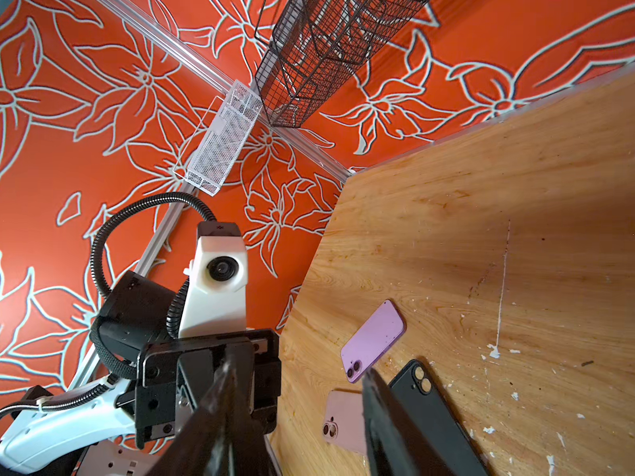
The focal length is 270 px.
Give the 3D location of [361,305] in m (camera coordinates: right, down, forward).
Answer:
(0.088, 0.130, 0.566)

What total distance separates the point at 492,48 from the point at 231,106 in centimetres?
52.7

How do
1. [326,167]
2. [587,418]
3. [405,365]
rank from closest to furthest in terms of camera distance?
[587,418]
[405,365]
[326,167]

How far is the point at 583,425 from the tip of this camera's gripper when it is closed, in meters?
0.310

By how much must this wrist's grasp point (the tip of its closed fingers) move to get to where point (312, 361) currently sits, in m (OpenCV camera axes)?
(-0.007, 0.215, 0.523)

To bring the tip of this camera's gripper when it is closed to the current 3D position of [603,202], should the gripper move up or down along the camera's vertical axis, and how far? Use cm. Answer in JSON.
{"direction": "up", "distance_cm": 8.5}

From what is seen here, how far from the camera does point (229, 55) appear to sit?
66.4 cm

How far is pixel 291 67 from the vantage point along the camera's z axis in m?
0.582

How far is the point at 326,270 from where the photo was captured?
2.452 feet

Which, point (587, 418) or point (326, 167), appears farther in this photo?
point (326, 167)

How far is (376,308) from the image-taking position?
526 millimetres

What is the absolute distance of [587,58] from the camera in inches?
15.45

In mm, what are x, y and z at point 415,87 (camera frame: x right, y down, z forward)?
(194, -283, 543)

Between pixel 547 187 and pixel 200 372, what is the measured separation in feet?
1.483

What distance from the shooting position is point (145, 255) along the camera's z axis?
66.1 centimetres

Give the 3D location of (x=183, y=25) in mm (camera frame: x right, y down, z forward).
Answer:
(-338, -501, 634)

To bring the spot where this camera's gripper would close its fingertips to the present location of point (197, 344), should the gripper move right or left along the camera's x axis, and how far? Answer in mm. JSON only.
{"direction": "left", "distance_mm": 76}

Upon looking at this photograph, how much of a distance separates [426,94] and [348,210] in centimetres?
34.7

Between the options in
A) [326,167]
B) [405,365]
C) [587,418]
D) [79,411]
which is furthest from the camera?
[326,167]

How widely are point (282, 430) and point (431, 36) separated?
76.5 cm

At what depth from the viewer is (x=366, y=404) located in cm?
9.0

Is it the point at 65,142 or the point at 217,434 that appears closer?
the point at 217,434

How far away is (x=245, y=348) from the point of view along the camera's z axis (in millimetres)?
186

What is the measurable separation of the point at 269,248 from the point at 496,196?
0.598 m

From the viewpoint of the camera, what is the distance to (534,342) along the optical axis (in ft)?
1.022

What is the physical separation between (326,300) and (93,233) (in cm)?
60.3

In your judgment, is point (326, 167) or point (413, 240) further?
point (326, 167)
